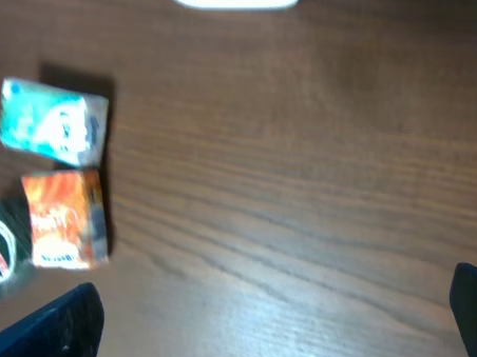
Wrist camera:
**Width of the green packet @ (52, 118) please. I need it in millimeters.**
50 millimeters

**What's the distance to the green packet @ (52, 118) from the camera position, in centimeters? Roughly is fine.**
24 centimeters

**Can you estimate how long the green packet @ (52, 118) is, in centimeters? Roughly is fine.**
7 centimeters

